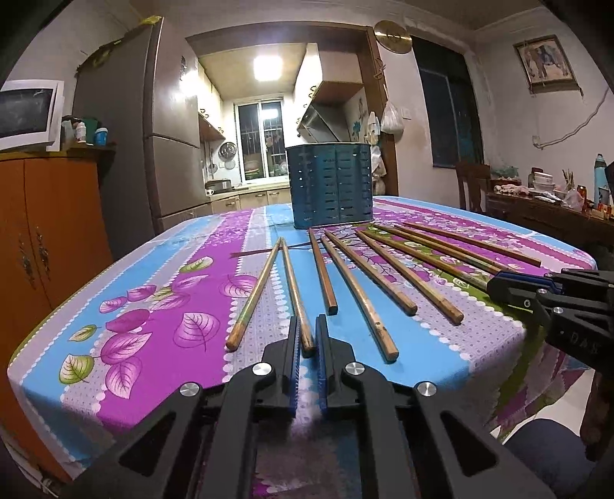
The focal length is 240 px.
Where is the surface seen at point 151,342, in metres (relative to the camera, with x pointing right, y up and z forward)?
(-0.103, -0.054, 0.127)

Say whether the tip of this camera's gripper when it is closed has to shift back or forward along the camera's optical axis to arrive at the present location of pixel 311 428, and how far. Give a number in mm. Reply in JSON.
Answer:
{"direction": "back", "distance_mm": 55}

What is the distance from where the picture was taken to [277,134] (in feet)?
11.109

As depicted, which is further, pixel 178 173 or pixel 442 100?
pixel 442 100

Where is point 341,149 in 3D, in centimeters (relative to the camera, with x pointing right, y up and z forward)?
(5.8, 18.0, 35.0)

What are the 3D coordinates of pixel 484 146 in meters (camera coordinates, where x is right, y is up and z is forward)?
(1.797, 1.152, 1.655)

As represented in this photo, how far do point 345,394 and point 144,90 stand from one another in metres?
1.164

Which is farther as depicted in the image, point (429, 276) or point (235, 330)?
point (429, 276)

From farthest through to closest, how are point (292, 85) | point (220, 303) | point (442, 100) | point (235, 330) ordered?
1. point (292, 85)
2. point (442, 100)
3. point (220, 303)
4. point (235, 330)

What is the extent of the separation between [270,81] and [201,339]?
138.57 inches

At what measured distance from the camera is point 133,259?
1.102ft

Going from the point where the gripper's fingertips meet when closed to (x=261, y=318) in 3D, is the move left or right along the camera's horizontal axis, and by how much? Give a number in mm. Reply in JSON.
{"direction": "left", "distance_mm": 30}

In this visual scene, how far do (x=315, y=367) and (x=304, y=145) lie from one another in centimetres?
33.1

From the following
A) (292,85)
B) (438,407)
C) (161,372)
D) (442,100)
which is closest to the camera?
(438,407)

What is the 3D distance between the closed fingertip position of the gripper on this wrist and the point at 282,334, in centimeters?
1.6

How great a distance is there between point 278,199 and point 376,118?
194.1cm

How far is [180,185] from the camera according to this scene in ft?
3.161

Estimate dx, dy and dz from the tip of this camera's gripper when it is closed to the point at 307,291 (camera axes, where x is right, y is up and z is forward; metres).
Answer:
(0.001, 0.011, 0.051)

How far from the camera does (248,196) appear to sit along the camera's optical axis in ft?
10.205

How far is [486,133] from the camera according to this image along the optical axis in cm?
158.8

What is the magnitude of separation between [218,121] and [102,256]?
2.703 meters

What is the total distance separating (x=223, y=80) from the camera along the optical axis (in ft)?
7.320

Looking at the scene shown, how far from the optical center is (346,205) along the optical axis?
38.6 centimetres

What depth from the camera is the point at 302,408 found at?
8.3 cm

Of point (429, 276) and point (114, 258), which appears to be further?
point (114, 258)

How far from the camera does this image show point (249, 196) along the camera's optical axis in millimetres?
3112

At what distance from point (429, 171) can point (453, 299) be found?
181.7 centimetres
